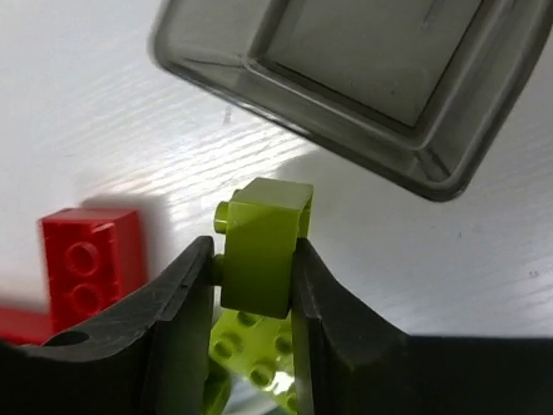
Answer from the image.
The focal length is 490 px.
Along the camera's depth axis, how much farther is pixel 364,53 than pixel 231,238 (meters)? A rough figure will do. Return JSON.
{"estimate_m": 0.03}

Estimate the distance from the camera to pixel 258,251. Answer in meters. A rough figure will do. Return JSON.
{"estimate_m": 0.13}

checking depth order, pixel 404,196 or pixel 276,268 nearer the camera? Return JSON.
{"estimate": "pixel 276,268"}

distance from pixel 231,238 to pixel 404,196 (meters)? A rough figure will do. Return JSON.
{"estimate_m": 0.07}

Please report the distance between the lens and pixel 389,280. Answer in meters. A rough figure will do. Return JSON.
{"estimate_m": 0.18}

